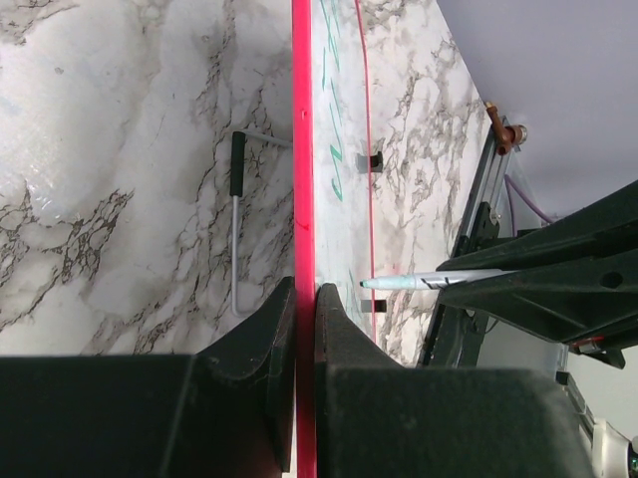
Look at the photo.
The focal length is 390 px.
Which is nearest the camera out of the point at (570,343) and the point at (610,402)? the point at (570,343)
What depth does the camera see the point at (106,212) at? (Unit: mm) 246 millimeters
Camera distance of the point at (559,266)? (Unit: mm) 196 millimeters
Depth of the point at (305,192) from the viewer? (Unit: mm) 128 millimeters
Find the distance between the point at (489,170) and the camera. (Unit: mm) 691 millimeters
